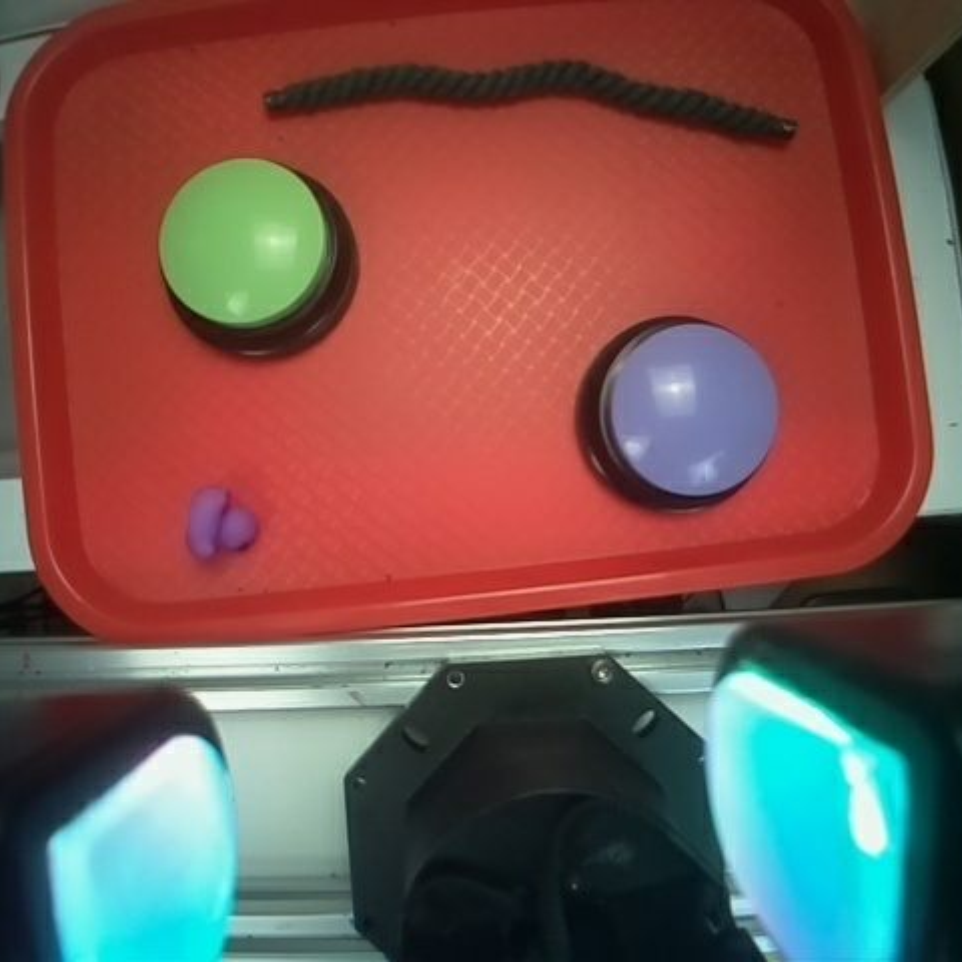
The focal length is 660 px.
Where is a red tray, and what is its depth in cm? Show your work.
Position in the image: (451, 582)
Opposite edges: (14, 334), (907, 269)
Size in the image = sqrt((907 - 14)**2 + (334 - 269)**2) = 895 px
Real size ~ 40.2 cm
Distance = focal length * real size / size in the image = 660 * 40.2 / 895 = 29.6 cm
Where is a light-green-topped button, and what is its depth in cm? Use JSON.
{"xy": [251, 247], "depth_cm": 26.4}
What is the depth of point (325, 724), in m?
0.28
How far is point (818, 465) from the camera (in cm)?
29.6
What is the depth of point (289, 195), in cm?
26.4
